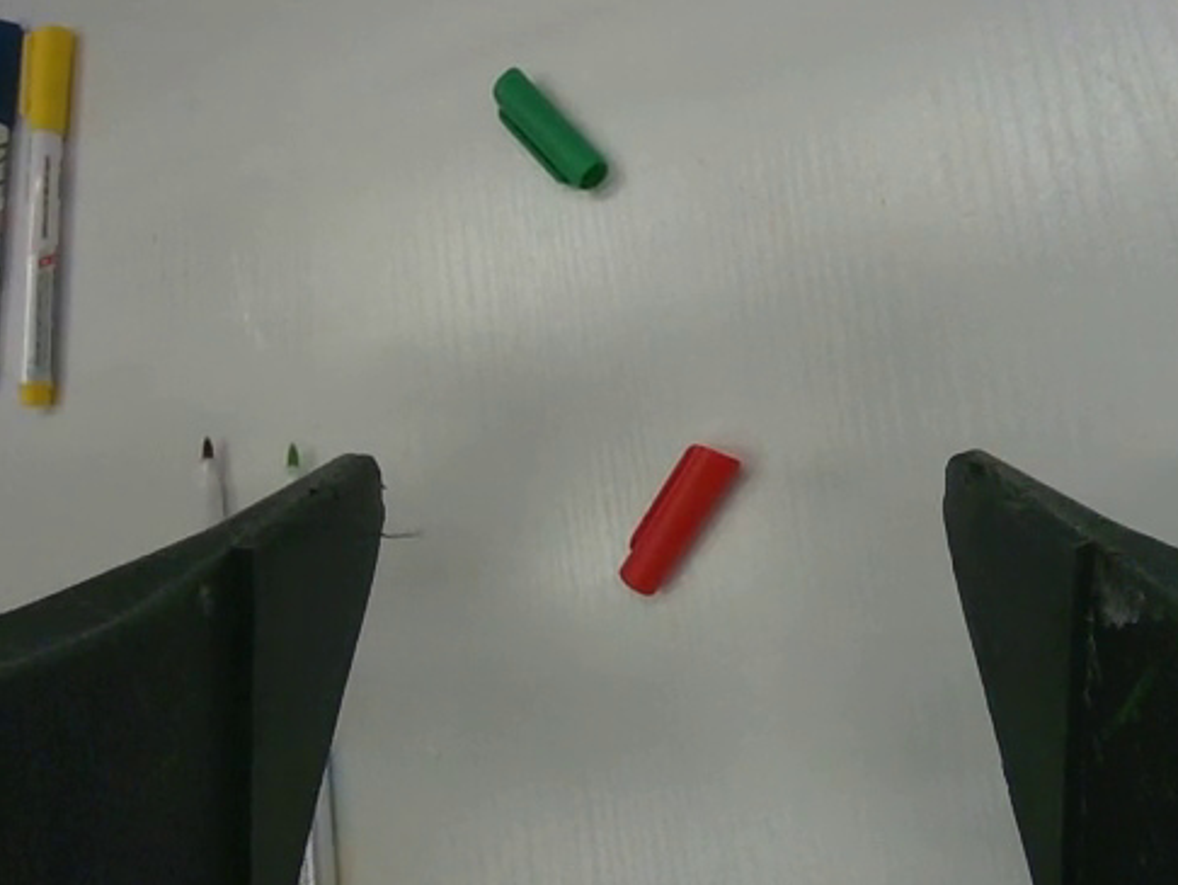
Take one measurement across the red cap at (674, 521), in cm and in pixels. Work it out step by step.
Physical size ≈ 4.2 cm
Opposite edges: (629, 588), (723, 451)
Size in the image = √((723 − 629)² + (588 − 451)²) = 166 px
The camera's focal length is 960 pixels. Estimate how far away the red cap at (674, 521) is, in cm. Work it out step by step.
Depth = focal length × physical size / size in the image = 960 × 4.2 / 166 = 24.3 cm
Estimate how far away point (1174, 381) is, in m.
0.208
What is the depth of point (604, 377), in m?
0.257
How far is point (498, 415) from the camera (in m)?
0.267
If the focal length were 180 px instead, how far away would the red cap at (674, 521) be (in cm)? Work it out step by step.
Depth = focal length × physical size / size in the image = 180 × 4.2 / 166 = 4.6 cm
